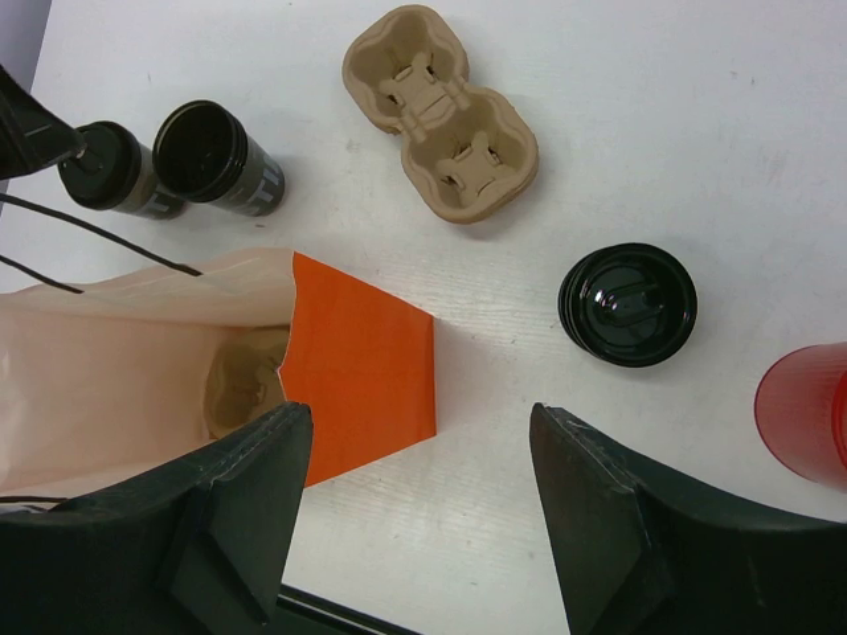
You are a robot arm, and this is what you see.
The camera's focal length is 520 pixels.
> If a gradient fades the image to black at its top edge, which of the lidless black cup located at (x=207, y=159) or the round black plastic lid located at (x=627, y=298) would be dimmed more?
The lidless black cup.
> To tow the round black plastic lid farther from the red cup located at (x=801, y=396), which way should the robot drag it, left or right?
Left.
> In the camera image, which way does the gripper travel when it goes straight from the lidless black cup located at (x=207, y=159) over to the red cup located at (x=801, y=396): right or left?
Right.
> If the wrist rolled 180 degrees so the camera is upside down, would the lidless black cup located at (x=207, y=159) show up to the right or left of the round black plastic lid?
Right.
